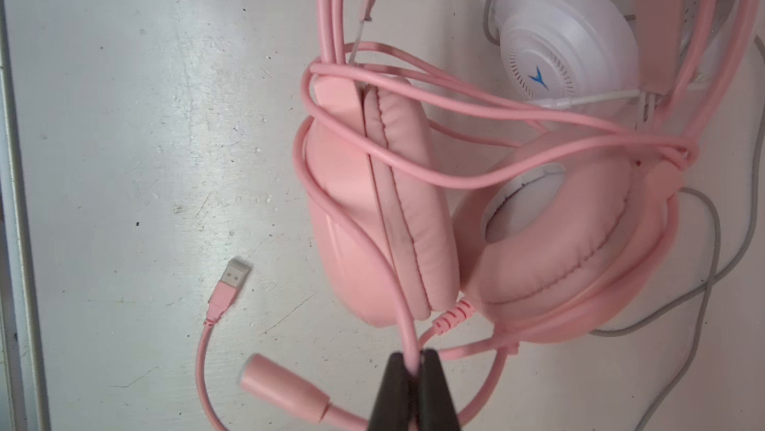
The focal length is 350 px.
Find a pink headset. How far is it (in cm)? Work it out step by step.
Location: (548, 280)
Opposite edges: (303, 104), (697, 148)
Size in the image = sqrt((697 - 303)^2 + (148 - 104)^2) = 396 px
Actual size ≈ 16.1 cm
Distance from the camera = focal length * actual size / size in the image = 350 * 16.1 / 396 = 14.2 cm
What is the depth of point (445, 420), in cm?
6.8
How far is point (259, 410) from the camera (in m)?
0.281
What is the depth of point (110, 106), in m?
0.256
